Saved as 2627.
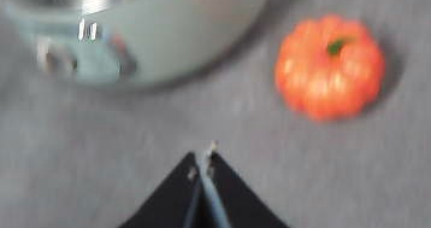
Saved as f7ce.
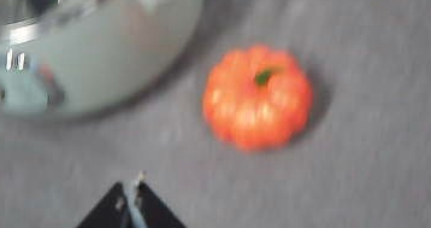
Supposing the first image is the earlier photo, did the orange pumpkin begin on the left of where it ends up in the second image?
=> No.
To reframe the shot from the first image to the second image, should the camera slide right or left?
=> Right.
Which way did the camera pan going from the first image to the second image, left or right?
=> Right.
